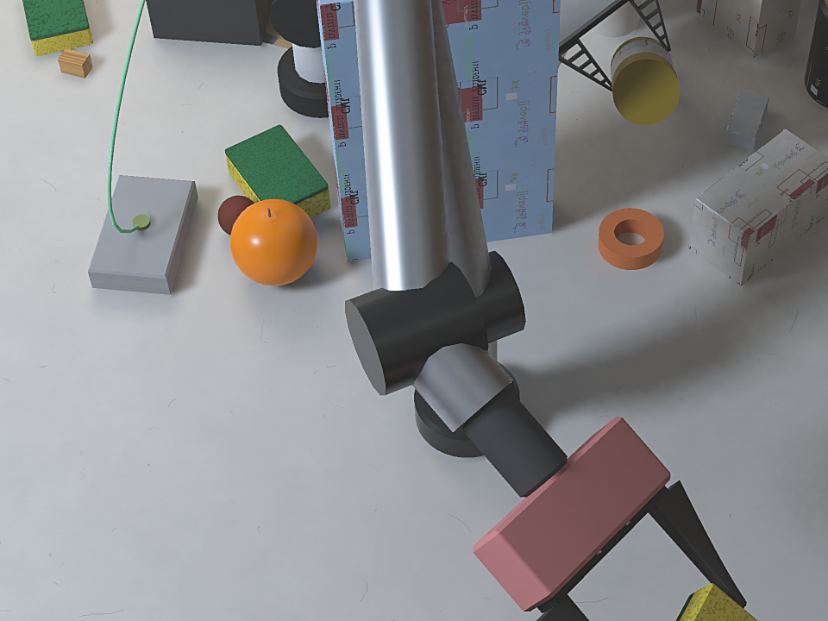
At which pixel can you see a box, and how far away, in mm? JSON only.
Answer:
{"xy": [761, 207], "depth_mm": 1593}

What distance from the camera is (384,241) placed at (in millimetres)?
1186

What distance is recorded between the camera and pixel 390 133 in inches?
46.96

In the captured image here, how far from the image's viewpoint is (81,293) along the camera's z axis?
5.427 feet

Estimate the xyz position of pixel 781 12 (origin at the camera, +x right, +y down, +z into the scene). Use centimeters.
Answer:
(37.4, -30.3, 178.4)

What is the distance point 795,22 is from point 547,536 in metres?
0.86

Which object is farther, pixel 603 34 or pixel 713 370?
pixel 603 34

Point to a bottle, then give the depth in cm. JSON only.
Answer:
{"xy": [643, 81], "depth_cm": 157.4}

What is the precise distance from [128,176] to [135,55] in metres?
0.20

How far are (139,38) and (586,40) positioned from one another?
18.66 inches

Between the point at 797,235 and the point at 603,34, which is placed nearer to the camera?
the point at 797,235

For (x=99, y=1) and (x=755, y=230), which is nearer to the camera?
(x=755, y=230)

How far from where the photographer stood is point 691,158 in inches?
68.09

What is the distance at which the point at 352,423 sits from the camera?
1.55m

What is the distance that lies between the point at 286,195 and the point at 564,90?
32.2 centimetres

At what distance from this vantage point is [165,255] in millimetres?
1641

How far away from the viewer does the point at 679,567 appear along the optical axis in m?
1.45

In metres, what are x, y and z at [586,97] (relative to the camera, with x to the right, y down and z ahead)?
(0.175, -0.217, 1.786)

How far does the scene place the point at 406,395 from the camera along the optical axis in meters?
1.57
